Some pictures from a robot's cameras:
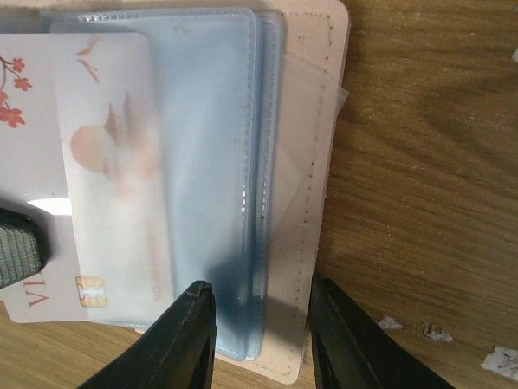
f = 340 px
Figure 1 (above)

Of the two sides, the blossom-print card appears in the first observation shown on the left.
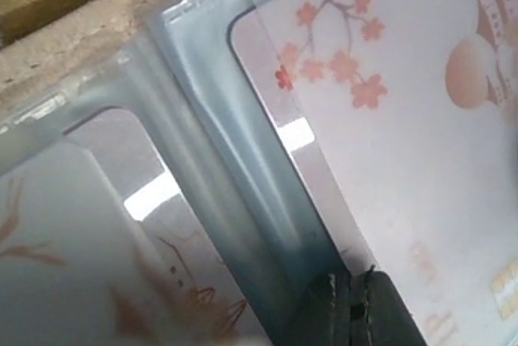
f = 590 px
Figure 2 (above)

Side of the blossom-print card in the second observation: right.
